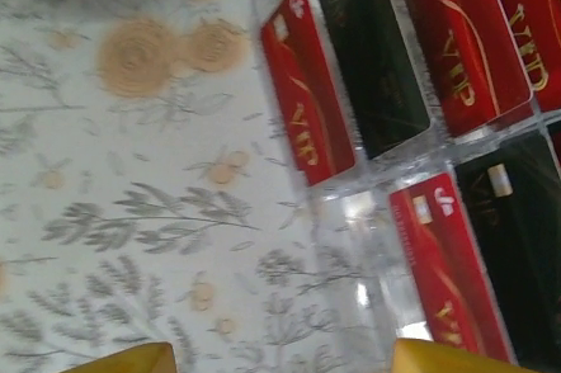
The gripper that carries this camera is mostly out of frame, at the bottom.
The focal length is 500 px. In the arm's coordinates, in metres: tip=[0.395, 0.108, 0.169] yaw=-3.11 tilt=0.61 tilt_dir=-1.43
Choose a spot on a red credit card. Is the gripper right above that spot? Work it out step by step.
Red credit card: pixel (292, 48)
Going straight down, the gripper lands at: (303, 299)
Offset right in the image ≈ -0.001 m
Offset up in the image ≈ 0.115 m
Image right, in the arm's axes = (cos(yaw), sin(yaw)) = (cos(-3.11), sin(-3.11)) = (-1.000, -0.032)
Image up, in the arm's axes = (-sin(yaw), cos(yaw)) = (0.032, -1.000)
Move = offset right × image right + offset up × image up = -0.001 × (-1.000, -0.032) + 0.115 × (0.032, -1.000) = (0.005, -0.115) m
New position = tip + move = (0.395, 0.108) + (0.005, -0.115) = (0.400, -0.007) m
Distance to move = √(0.005² + (-0.115)²) = 0.115 m
Lined up (within 0.02 m)? 0.115 ≥ 0.02, so no
